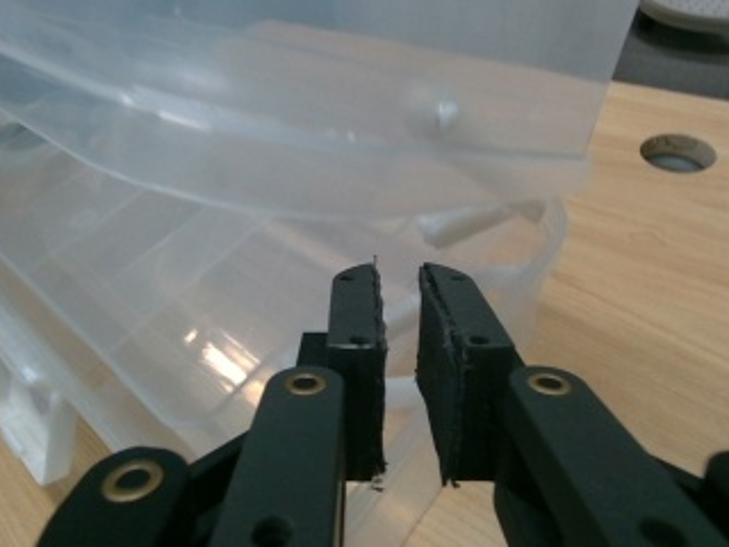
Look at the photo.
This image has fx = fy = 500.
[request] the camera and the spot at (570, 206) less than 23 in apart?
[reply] yes
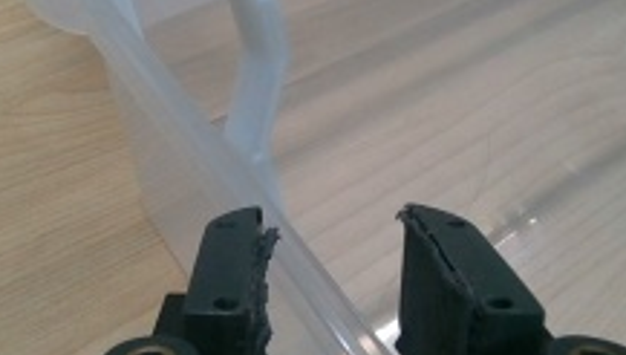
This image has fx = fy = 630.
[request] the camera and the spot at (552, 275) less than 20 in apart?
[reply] yes
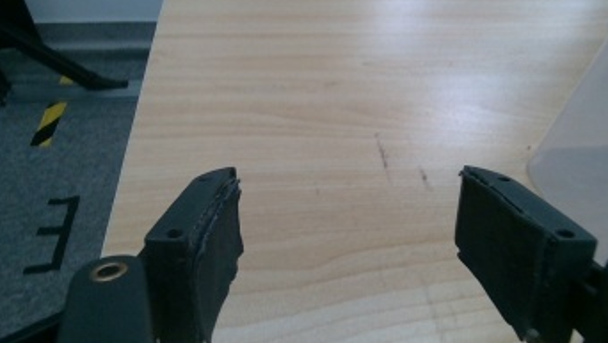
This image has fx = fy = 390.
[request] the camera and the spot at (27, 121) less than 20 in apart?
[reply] no
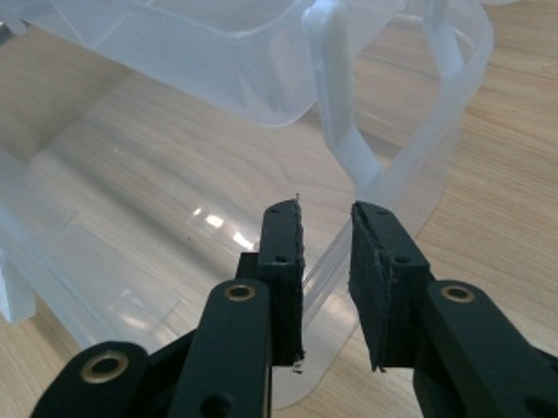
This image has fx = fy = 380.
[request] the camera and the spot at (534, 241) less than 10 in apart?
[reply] yes
